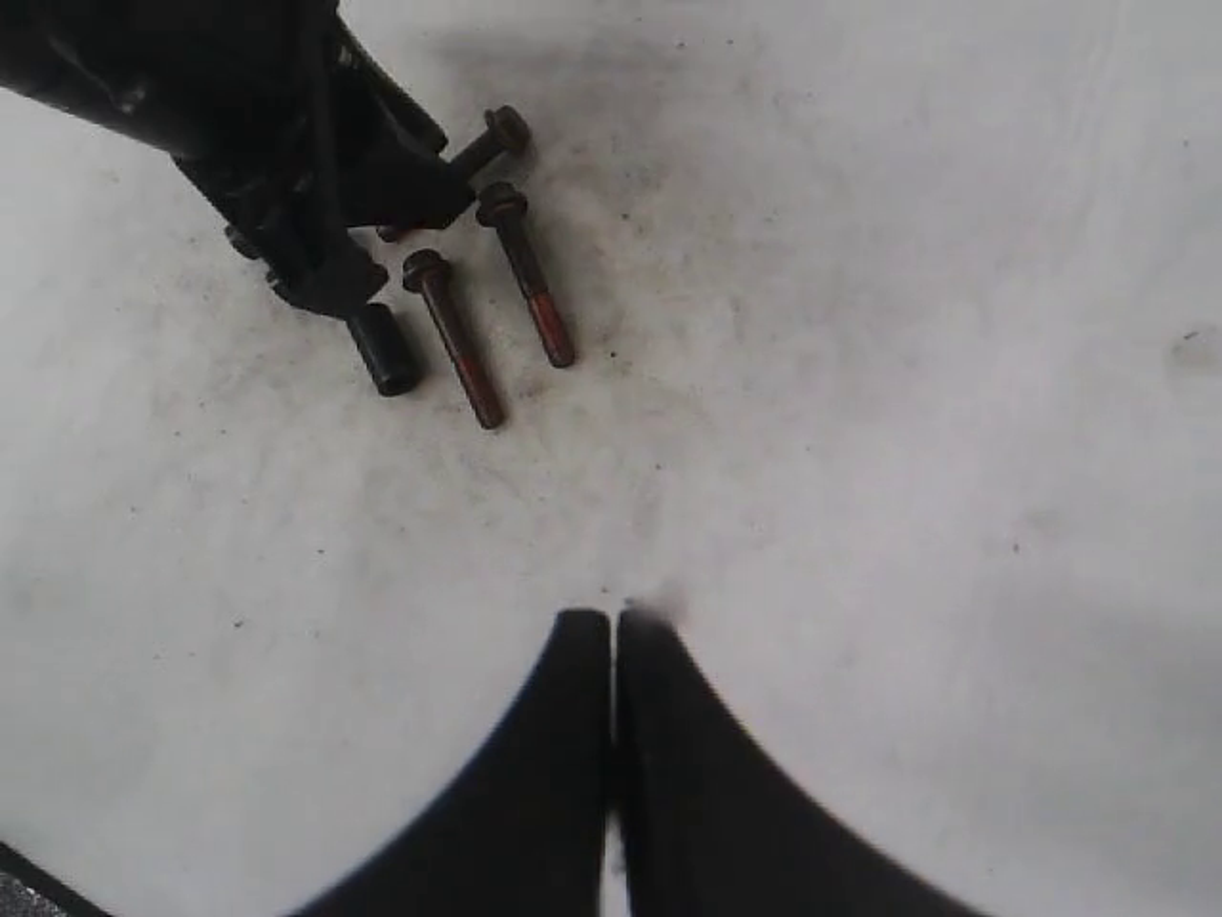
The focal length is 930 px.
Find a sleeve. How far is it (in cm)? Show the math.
Location: (384, 348)
Edge pixels: (363, 360), (407, 338)
Apparent span = sqrt((407 - 363)**2 + (360 - 338)**2) = 49 px
Actual span ~ 1.9 cm
Depth = focal length * actual span / apparent span = 930 * 1.9 / 49 = 36.1 cm
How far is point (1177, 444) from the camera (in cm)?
26.6
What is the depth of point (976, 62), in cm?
30.7
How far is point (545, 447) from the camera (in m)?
0.342
